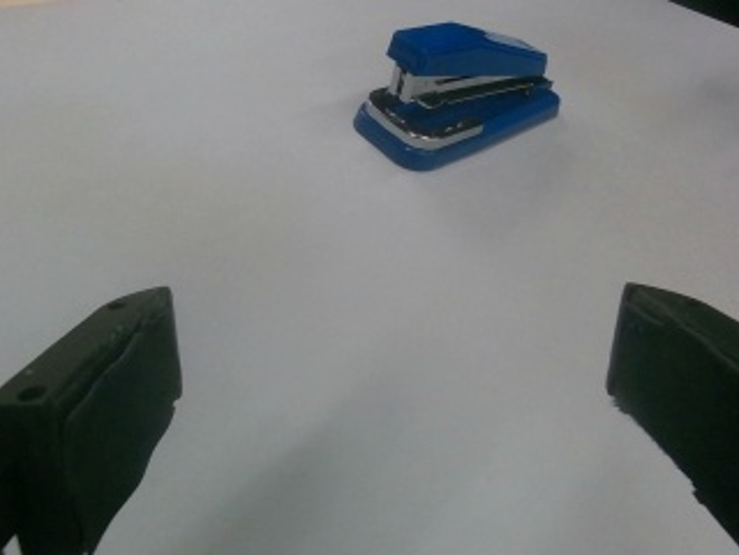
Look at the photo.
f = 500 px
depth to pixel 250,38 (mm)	325
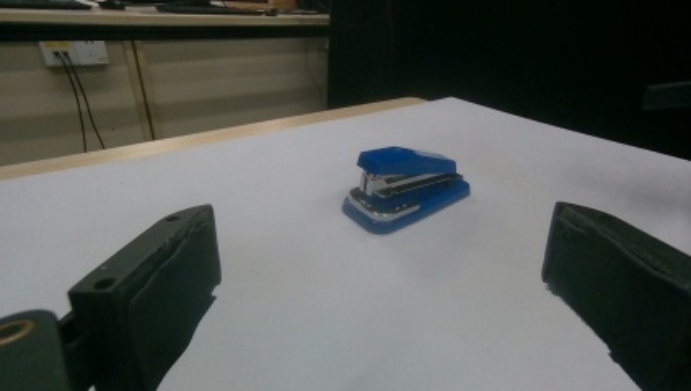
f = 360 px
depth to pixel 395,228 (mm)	298
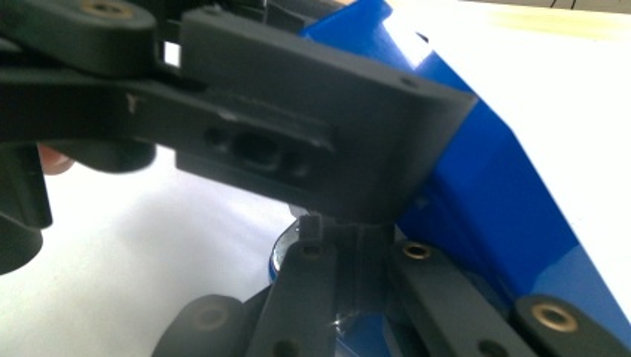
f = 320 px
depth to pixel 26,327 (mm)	149
